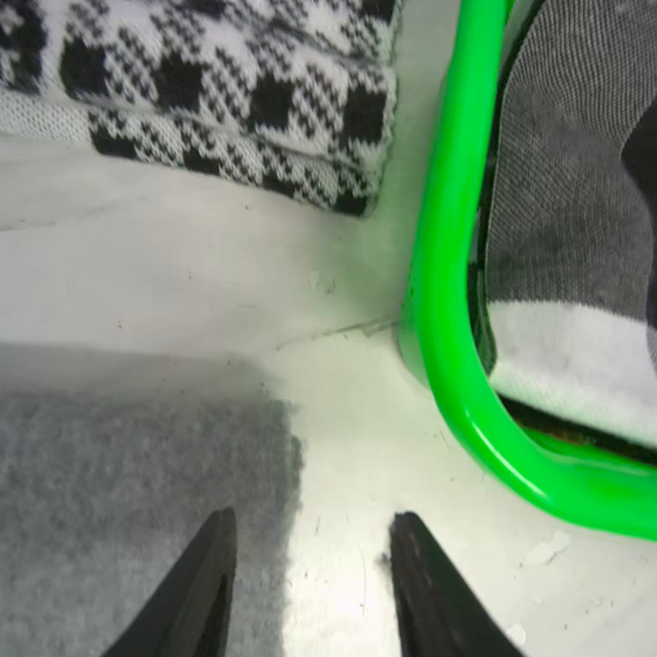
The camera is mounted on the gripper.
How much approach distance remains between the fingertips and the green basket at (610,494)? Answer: Around 22 mm to go.
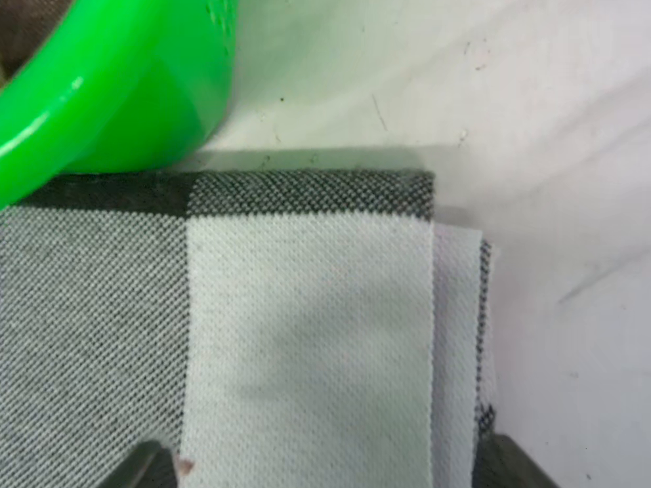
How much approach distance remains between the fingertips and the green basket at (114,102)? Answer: Around 11 mm to go.
